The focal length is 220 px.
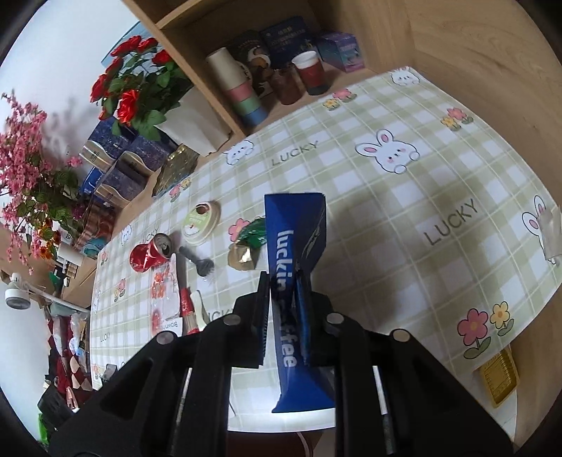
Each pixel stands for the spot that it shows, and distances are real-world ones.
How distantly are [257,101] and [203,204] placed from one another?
31.5 centimetres

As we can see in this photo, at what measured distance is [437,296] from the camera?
0.18m

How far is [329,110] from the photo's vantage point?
396mm

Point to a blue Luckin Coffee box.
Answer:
(295, 246)

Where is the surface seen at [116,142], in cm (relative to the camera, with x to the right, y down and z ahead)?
(-60.2, -30.3, 57.7)

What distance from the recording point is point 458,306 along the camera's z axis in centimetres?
16.1

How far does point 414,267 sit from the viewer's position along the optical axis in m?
0.20

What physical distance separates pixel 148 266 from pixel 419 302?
1.423 ft

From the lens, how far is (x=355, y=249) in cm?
24.9

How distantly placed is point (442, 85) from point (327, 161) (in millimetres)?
362

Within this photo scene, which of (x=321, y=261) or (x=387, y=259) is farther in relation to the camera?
(x=321, y=261)

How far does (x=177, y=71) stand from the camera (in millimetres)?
355

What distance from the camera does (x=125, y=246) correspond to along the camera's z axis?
53.7 cm

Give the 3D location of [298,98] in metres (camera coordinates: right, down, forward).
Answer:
(0.046, -0.345, 0.518)

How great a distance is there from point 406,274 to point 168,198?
21.75 inches

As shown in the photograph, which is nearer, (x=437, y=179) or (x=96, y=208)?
(x=437, y=179)

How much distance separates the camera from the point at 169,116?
1.372ft

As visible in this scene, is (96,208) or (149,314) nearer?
(149,314)
